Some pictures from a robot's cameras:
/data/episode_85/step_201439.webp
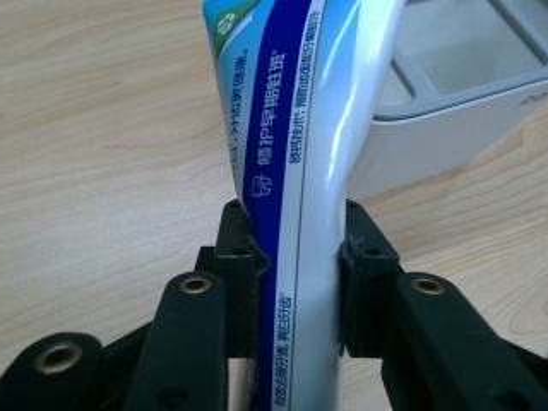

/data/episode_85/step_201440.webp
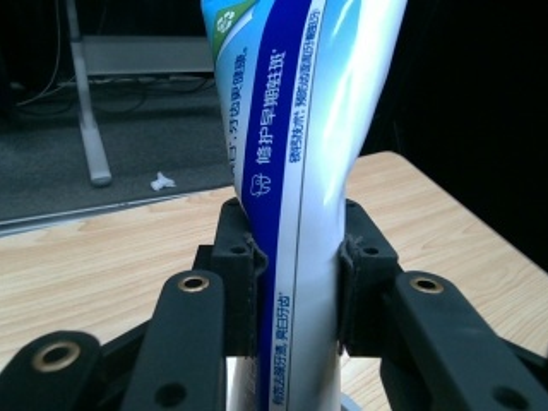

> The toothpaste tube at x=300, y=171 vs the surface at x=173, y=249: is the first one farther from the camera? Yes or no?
no
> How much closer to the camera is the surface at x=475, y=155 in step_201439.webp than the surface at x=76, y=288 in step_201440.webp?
4 centimeters
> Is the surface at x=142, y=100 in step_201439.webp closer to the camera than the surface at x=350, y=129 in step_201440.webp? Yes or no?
no
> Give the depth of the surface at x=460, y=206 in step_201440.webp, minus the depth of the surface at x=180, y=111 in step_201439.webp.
23 centimeters
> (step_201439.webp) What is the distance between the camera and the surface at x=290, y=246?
about 8 centimeters
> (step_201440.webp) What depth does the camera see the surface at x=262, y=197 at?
about 8 centimeters
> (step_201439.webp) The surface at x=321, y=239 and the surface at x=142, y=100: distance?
about 26 centimeters
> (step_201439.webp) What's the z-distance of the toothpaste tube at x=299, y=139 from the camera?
about 8 centimeters
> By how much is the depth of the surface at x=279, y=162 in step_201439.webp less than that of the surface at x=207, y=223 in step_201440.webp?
33 centimeters
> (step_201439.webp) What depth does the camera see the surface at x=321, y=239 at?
about 8 centimeters
